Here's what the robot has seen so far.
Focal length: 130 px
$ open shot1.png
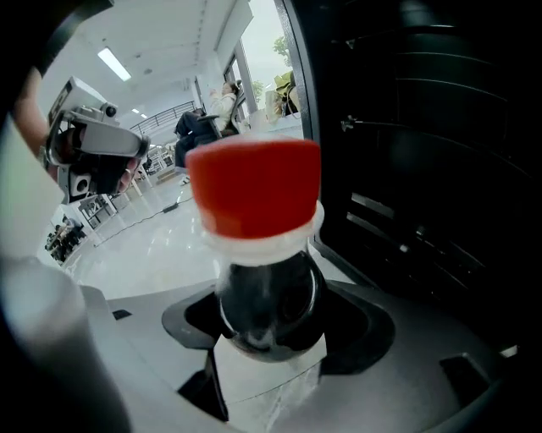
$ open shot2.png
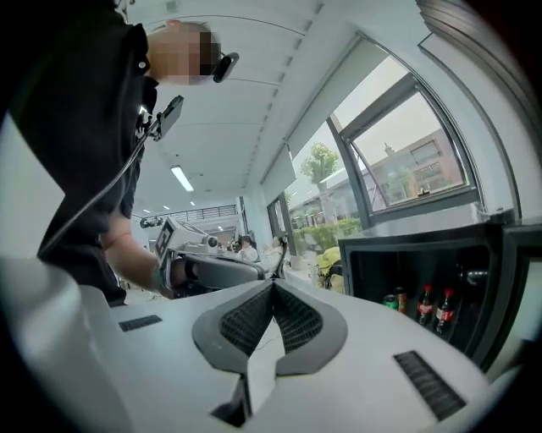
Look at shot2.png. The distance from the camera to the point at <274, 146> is 209.5 cm.
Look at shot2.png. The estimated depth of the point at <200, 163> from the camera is 244.7 cm.
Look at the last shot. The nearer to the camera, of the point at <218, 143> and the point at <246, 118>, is the point at <246, 118>.
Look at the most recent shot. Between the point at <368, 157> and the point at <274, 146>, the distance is 156.3 cm.
